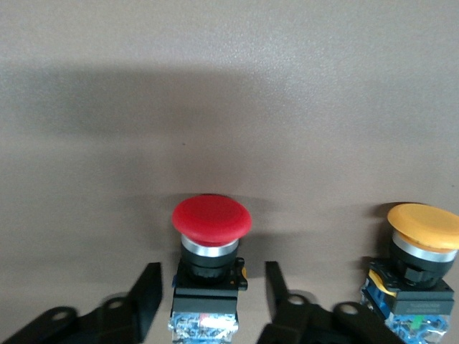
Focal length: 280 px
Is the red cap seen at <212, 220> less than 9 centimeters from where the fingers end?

yes

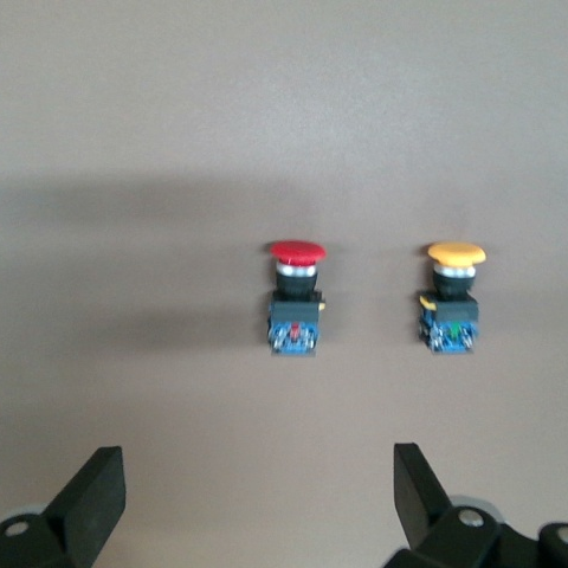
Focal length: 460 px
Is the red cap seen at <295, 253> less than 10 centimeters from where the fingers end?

no

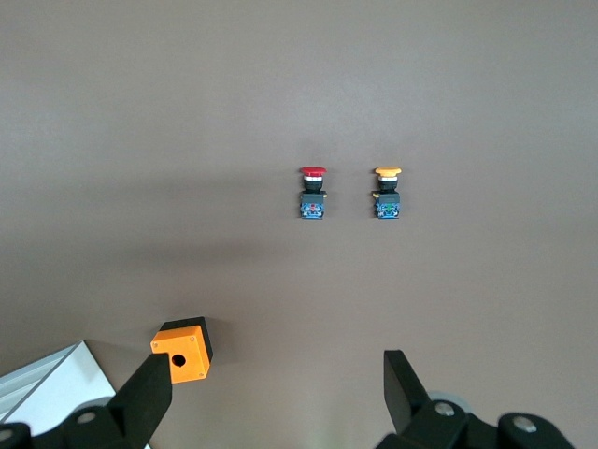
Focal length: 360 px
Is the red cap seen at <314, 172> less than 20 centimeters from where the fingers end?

no

